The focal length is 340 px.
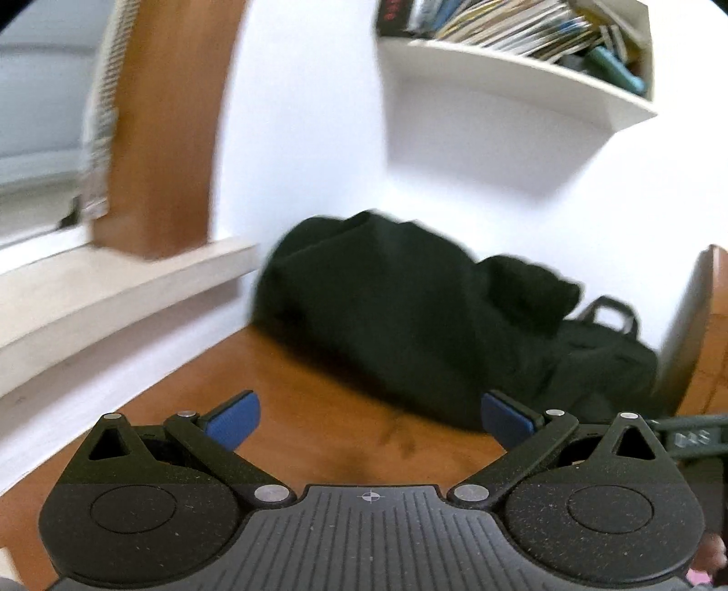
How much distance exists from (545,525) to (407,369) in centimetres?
27.3

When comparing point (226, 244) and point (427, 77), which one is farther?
point (427, 77)

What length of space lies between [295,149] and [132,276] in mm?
285

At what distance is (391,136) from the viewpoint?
27.67 inches

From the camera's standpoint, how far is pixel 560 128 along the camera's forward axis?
601 mm

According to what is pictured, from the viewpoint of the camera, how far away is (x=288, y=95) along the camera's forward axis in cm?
33.1

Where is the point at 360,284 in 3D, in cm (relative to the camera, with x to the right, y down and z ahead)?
(-1.2, -2.6, 36.6)

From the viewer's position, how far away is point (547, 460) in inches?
2.76

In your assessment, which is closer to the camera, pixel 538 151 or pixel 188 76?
pixel 188 76

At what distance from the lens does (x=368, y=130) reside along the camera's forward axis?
0.578m

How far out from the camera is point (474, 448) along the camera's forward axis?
262 millimetres

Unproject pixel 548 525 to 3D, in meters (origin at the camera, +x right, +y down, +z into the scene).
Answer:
(0.031, 0.038, 0.045)

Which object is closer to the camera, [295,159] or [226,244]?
[226,244]

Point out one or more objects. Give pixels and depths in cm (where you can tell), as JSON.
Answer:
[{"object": "window sill", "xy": [114, 282]}, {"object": "white shelf", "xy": [514, 82], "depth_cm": 53.1}, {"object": "wooden table", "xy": [319, 423], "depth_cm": 26.3}, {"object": "black garment", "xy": [387, 309], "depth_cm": 35.9}, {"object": "black bag", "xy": [605, 359]}]

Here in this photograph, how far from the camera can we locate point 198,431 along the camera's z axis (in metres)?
0.082

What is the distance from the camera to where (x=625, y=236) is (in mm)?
646

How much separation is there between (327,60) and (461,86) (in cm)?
39.3

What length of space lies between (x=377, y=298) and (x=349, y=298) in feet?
0.098
